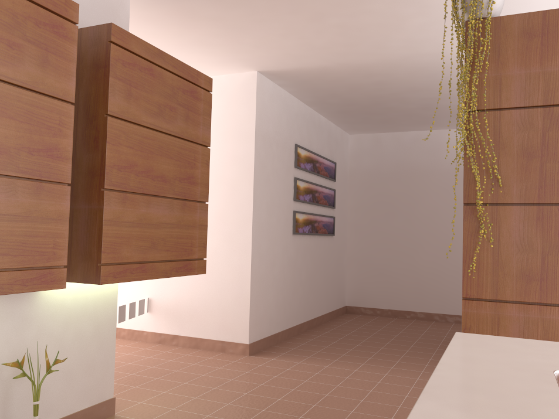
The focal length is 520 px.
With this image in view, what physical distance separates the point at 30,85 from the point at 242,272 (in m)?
2.85

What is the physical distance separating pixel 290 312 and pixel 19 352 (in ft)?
10.8

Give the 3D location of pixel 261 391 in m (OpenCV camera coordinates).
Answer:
(-0.12, 1.22, 3.46)

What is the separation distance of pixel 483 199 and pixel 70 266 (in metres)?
1.87

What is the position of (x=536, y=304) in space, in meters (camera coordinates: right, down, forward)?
(1.04, 0.38, 2.12)

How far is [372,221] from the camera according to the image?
7163mm

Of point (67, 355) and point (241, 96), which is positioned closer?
point (67, 355)

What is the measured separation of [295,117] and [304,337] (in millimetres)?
2293

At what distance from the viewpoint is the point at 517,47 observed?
2.19m

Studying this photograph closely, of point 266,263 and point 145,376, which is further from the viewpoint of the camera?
point 266,263

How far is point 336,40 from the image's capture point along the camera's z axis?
3847mm

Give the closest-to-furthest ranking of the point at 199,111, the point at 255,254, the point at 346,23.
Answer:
the point at 199,111 → the point at 346,23 → the point at 255,254

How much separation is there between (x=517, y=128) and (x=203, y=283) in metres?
3.20

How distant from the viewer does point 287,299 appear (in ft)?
17.4

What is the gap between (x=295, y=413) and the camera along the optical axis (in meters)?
3.06

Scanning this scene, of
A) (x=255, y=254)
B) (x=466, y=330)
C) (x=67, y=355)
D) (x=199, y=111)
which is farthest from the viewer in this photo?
(x=255, y=254)

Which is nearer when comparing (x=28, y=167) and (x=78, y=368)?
(x=28, y=167)

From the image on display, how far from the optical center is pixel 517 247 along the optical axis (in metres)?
2.14

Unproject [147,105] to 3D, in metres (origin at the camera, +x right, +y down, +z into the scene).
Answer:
(-0.67, -0.52, 2.62)

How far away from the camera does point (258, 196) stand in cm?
465

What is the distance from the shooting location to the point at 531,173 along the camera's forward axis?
214 cm

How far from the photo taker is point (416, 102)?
5.53 metres

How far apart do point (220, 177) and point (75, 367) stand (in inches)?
93.1
